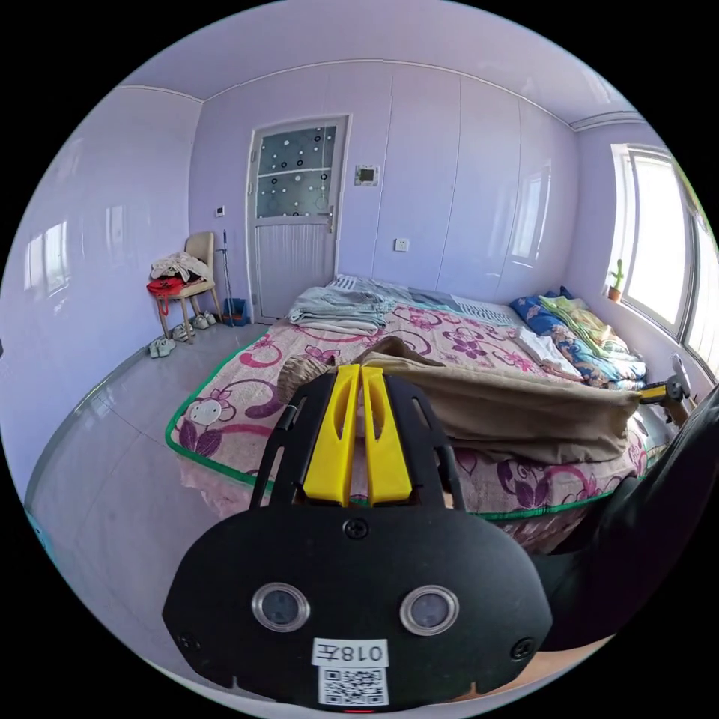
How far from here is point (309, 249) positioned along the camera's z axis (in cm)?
250.5

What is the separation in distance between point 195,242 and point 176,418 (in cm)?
344.4

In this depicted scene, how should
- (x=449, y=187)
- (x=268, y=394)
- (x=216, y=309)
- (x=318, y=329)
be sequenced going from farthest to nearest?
(x=216, y=309), (x=449, y=187), (x=318, y=329), (x=268, y=394)

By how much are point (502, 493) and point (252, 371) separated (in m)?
0.94

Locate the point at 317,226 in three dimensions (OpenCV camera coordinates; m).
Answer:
(-0.572, -1.789, 2.333)

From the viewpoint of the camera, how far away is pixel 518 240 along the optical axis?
2.01 meters

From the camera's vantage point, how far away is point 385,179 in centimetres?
191.7

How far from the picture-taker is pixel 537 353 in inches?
47.66

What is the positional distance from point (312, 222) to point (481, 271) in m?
2.29

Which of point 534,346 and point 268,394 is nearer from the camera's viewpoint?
point 268,394

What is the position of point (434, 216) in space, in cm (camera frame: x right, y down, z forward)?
(88.6, -180.2, 208.8)

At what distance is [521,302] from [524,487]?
8.497ft

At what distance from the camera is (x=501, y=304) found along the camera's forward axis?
2.50 metres

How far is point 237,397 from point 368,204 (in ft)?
8.50

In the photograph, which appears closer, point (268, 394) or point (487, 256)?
point (268, 394)

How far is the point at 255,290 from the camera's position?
2909 mm

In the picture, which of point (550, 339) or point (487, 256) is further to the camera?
point (487, 256)

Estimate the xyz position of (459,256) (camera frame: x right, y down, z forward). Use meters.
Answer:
(1.241, -1.383, 2.296)

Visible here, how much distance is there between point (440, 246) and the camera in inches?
89.49

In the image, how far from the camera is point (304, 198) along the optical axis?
7.053 feet

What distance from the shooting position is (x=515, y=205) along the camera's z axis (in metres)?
1.77

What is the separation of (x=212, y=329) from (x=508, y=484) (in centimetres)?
388.7

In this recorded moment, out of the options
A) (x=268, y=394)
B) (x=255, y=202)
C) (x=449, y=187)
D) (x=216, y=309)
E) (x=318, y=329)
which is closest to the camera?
(x=268, y=394)
